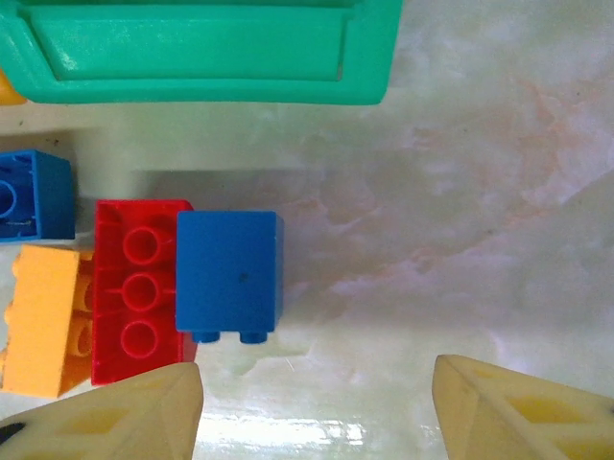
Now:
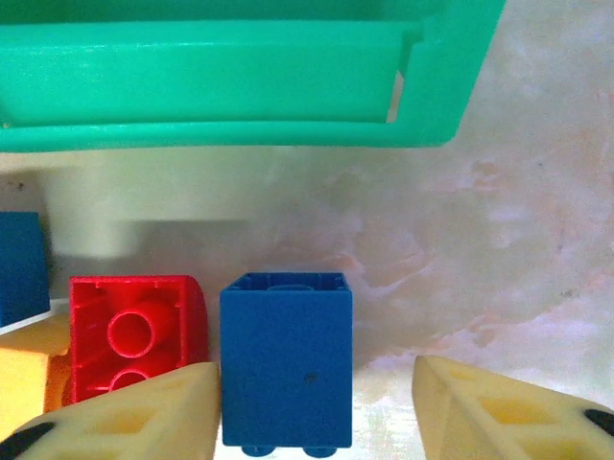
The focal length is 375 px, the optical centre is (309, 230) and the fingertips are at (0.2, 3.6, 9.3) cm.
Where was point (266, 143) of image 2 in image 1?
[246, 97]
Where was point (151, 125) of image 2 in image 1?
[159, 80]
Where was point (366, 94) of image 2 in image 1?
[320, 59]
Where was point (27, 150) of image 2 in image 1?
[67, 102]
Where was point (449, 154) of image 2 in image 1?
[394, 122]
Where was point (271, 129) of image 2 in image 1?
[251, 85]
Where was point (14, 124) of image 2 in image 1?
[60, 77]
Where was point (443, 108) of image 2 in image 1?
[374, 69]
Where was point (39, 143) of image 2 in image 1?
[76, 94]
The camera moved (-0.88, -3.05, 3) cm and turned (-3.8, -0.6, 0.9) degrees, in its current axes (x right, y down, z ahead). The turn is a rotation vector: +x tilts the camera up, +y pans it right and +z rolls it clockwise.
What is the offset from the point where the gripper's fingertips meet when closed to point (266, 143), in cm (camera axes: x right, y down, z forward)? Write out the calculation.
Match in image 1: (246, 97)
Lens distortion: small
Without the rotation = (246, 97) rotated by (3.8, 0.6, -0.9) degrees = (246, 70)
Shift in y = 70 − 143 = -73 px
Pixels from centre = 70 − 230 = -160 px
Depth = (focal length × move down − pixels from centre × move ahead) ÷ shift = (375 × (-3.05) − (-160) × 3) ÷ (-73) = (-1143.75 − (-480)) ÷ (-73) = -663.75 ÷ (-73) = 9.1 cm
Right of the camera = (x − centre x) × depth ÷ focal length = (266 − 309) × 9.1 ÷ 375 = -1.0 cm
Down from the camera = (y − centre y) × depth ÷ focal length = (143 − 230) × 9.1 ÷ 375 = -2.1 cm
Offset = (right, down, depth) − fingertips = (-1.0, -2.1, 9.1) − (0.2, 3.6, 9.3) = (-1.2, -5.7, -0.2) cm
Would closing now pinch that exact spot? no
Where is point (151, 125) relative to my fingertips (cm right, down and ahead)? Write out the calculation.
Match in image 1: (159, 80)
Lens distortion: small
Without the rotation = (159, 80) rotated by (3.8, 0.6, -0.9) degrees = (157, 53)
Shift in y = 53 − 125 = -72 px
Pixels from centre = 53 − 230 = -177 px
Depth = (focal length × move down − pixels from centre × move ahead) ÷ shift = (375 × (-3.05) − (-177) × 3) ÷ (-72) = (-1143.75 − (-531)) ÷ (-72) = -612.75 ÷ (-72) = 8.5 cm
Right of the camera = (x − centre x) × depth ÷ focal length = (151 − 309) × 8.5 ÷ 375 = -3.6 cm
Down from the camera = (y − centre y) × depth ÷ focal length = (125 − 230) × 8.5 ÷ 375 = -2.4 cm
Offset = (right, down, depth) − fingertips = (-3.6, -2.4, 8.5) − (0.2, 3.6, 9.3) = (-3.8, -6.0, -0.8) cm
Would closing now pinch that exact spot? no
